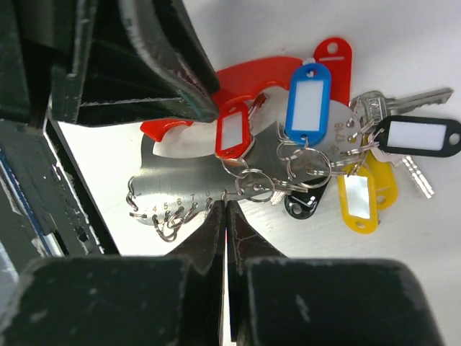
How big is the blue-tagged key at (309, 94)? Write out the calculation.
True size: about 4.5 cm
Opposite edges: (303, 145), (314, 63)
Size in pixels = sqrt((314 - 303)^2 + (145 - 63)^2) = 83 px
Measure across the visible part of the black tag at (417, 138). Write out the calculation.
True size: about 2.2 cm
Opposite edges: (416, 155), (419, 116)
Size in pixels = sqrt((419 - 416)^2 + (155 - 116)^2) = 39 px
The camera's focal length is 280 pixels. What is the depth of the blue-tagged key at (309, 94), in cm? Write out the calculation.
Depth = focal length * true size / size in pixels = 280 * 4.5 / 83 = 15.2 cm
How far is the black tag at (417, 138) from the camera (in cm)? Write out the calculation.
Depth = focal length * true size / size in pixels = 280 * 2.2 / 39 = 15.8 cm
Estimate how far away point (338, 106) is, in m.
0.148
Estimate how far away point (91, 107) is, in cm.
13.8
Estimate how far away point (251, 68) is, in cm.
17.5
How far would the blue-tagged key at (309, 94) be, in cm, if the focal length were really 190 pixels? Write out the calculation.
Depth = focal length * true size / size in pixels = 190 * 4.5 / 83 = 10.3 cm
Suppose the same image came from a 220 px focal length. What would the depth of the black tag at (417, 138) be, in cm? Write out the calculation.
Depth = focal length * true size / size in pixels = 220 * 2.2 / 39 = 12.4 cm
